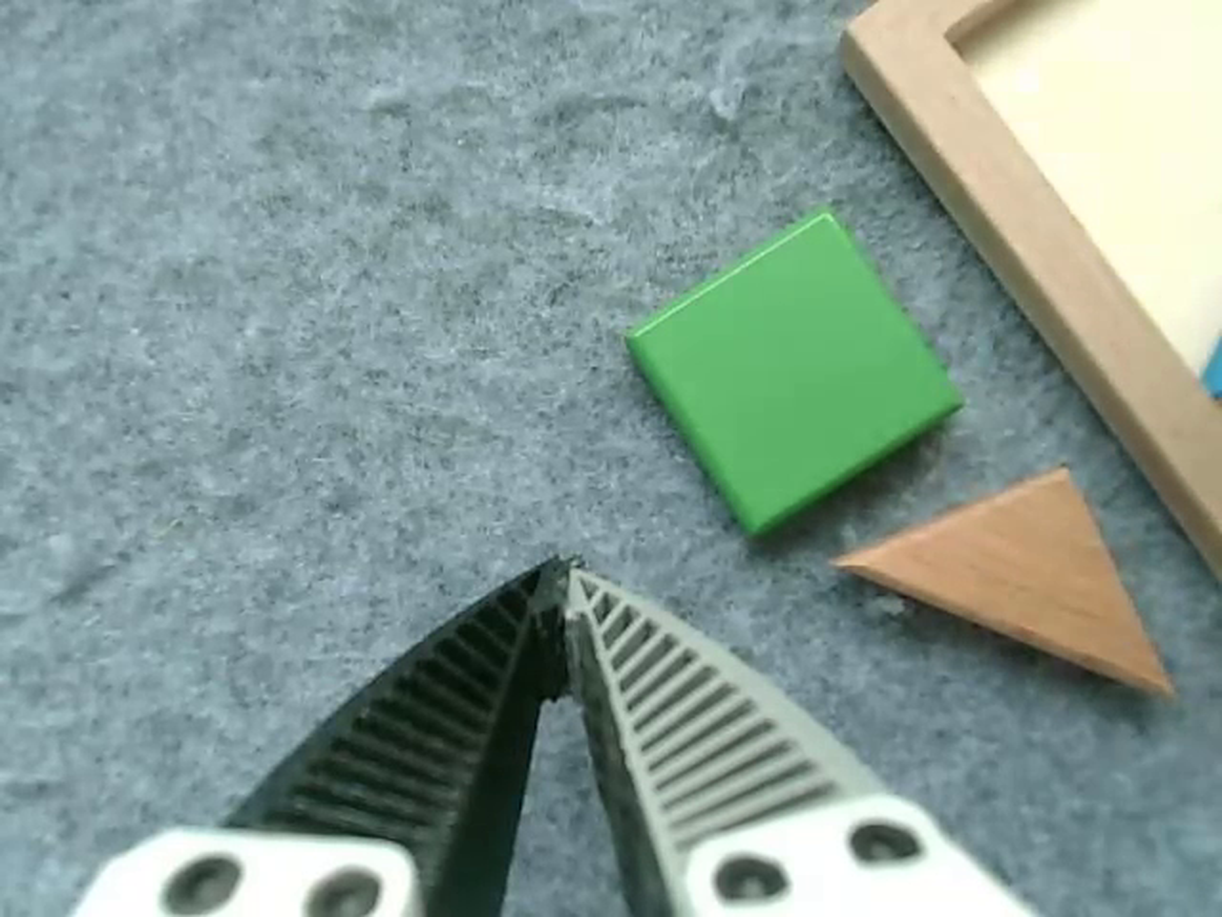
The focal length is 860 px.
- Reading the image from its top edge downward, does the green square come after the wooden triangle?
- no
- If the image were spun a whole turn in its own plane, would the wooden triangle lie to the left or right of the green square?
- right
- To push the wooden triangle away from the green square, which side of the wooden triangle does my hand go on, left or right, from the camera's view?
- left
- If this photo were flipped upside down, would the green square appear above the wooden triangle?
- no
